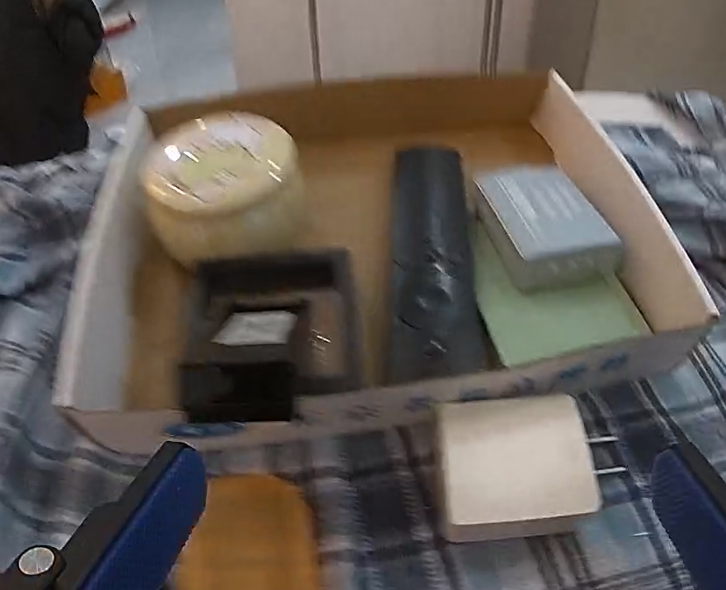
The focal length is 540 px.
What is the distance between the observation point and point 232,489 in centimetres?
16.4

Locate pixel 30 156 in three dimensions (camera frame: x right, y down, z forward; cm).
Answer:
(-89.1, -35.6, 119.6)

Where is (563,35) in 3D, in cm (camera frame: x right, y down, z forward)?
(52.6, -70.9, 126.8)

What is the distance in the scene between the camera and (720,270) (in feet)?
0.78

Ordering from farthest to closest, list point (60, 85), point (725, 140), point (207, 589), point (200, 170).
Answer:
point (60, 85) > point (725, 140) > point (200, 170) > point (207, 589)

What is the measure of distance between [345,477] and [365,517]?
16 mm

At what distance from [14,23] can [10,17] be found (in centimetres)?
2.0

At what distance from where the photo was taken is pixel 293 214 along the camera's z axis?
9.40 inches

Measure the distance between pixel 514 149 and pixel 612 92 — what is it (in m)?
1.13

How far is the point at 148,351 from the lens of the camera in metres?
0.22

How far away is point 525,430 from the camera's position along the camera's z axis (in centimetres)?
17.0

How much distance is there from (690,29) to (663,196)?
1.17 metres

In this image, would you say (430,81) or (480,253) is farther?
(430,81)

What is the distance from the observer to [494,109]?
11.78 inches

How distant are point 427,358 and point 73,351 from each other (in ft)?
0.43

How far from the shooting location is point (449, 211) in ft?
0.82

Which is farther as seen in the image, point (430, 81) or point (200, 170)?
point (430, 81)

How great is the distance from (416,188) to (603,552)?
0.18m

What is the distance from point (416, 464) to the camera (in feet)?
0.61

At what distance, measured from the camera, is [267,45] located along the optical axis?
153.5 cm

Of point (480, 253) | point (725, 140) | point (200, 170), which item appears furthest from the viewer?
point (725, 140)

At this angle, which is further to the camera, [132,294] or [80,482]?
[132,294]

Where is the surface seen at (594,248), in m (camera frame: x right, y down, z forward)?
(0.099, -0.020, 0.215)
